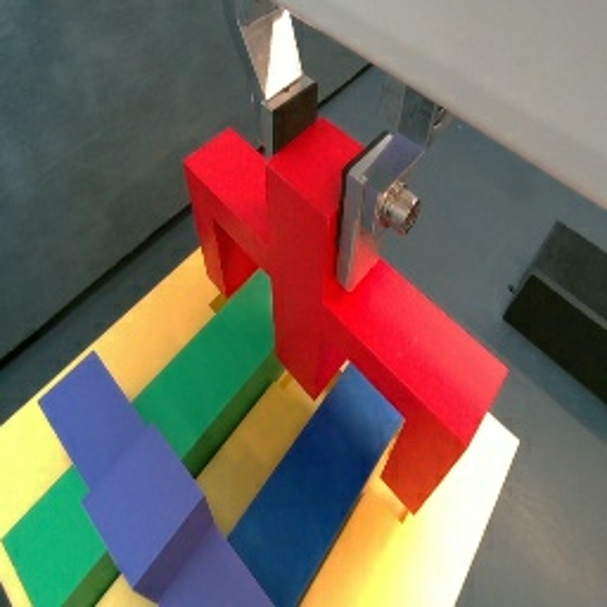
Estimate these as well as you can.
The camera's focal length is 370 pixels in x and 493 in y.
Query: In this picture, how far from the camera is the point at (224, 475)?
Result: It's about 207 millimeters away.
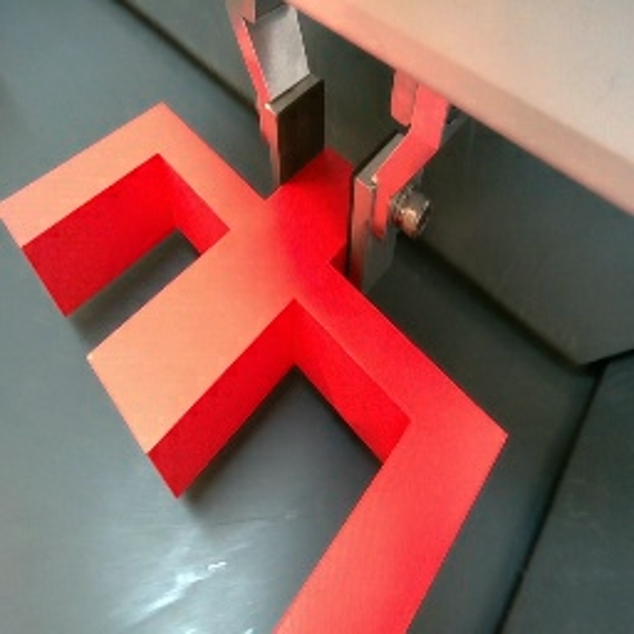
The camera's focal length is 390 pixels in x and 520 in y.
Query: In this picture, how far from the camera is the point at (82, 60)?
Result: It's about 235 millimeters away.
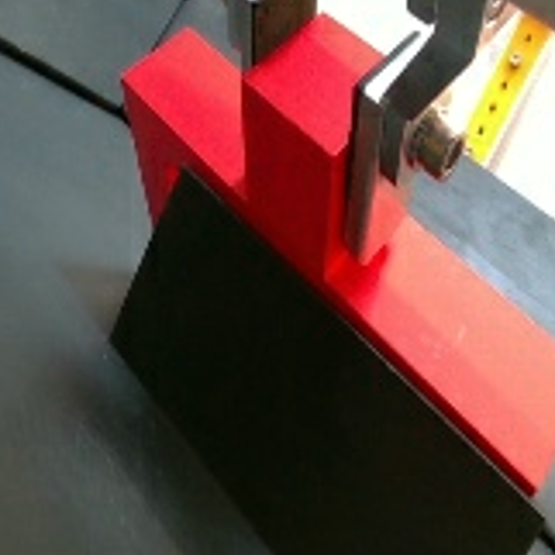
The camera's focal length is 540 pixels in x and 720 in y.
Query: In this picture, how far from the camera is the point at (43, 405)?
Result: It's about 128 millimeters away.
